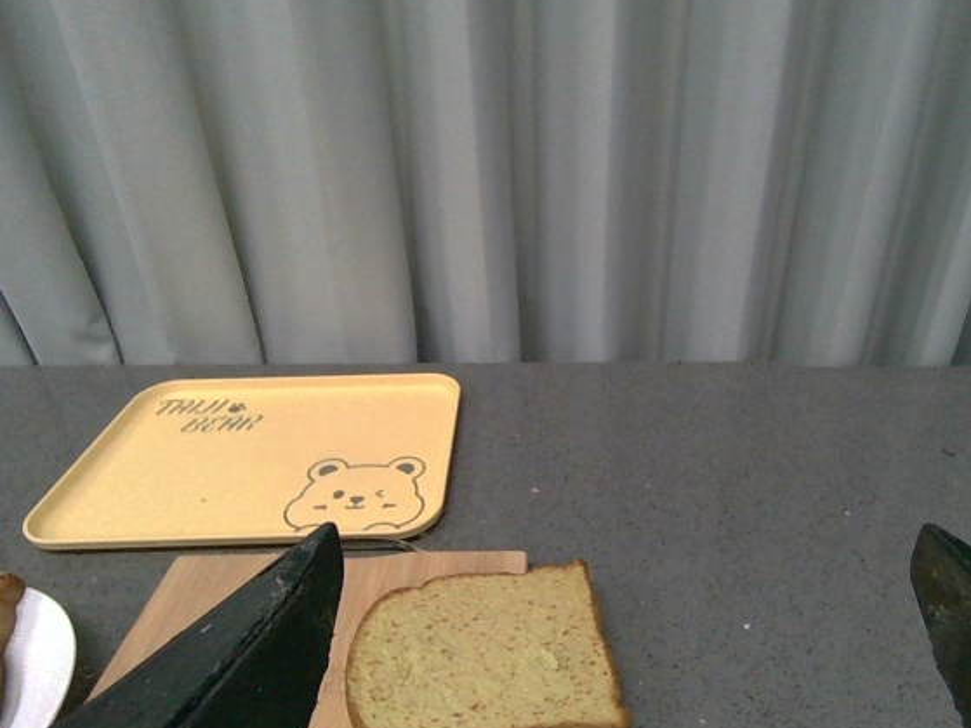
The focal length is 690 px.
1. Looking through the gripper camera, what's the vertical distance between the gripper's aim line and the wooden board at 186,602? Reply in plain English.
In the gripper's own frame, the wooden board at 186,602's up/down displacement from the approach line is 27.0 cm down.
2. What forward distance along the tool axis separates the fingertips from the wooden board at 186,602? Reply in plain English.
The fingertips would draw even with the wooden board at 186,602 after a forward move of 23.5 cm.
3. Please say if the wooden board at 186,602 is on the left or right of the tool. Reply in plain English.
Horizontally, the wooden board at 186,602 is offset from the gripper to the left.
